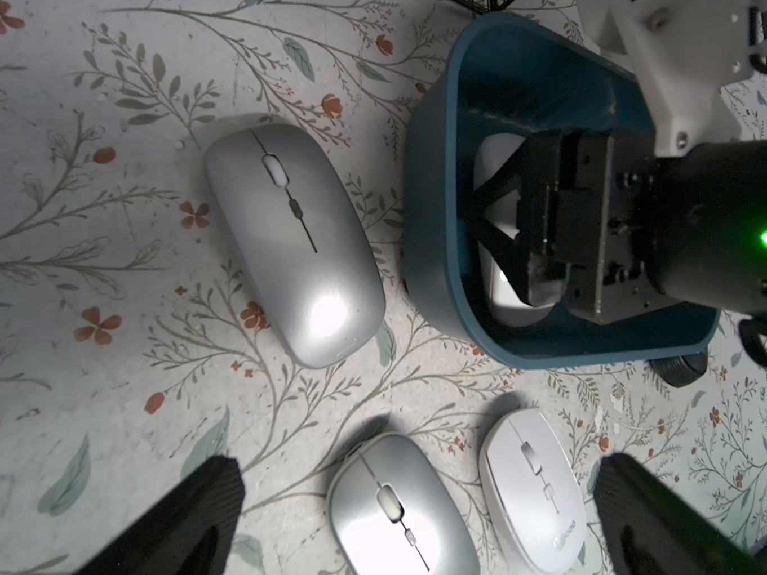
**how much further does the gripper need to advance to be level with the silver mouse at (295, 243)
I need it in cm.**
Close to 8.9 cm.

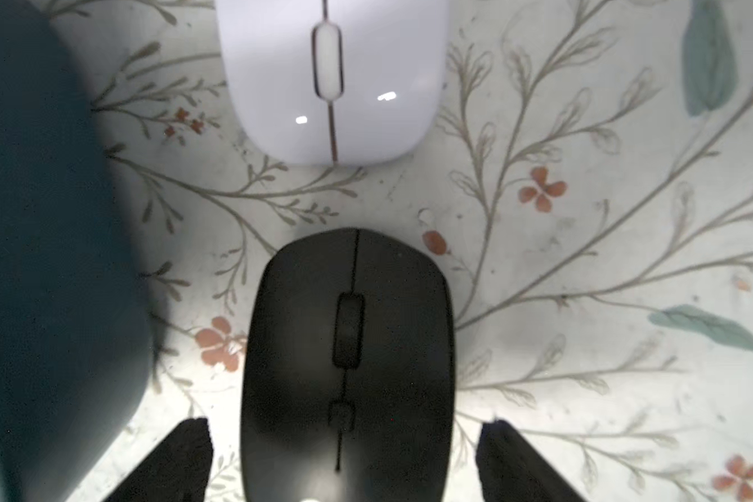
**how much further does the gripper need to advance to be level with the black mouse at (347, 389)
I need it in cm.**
Close to 0.8 cm.

